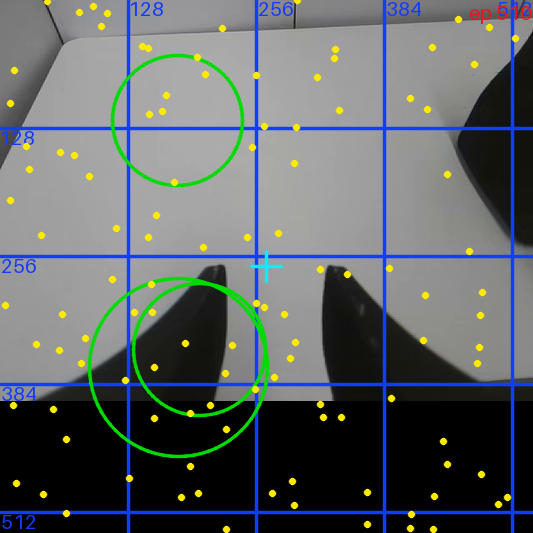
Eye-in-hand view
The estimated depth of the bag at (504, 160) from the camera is 36 cm.
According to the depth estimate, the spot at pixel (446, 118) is 46 cm from the camera.
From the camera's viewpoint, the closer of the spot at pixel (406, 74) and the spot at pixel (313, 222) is the spot at pixel (313, 222).
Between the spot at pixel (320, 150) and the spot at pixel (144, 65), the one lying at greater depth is the spot at pixel (144, 65).
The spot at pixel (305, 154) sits 43 cm from the camera.
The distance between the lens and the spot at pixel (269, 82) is 52 cm.
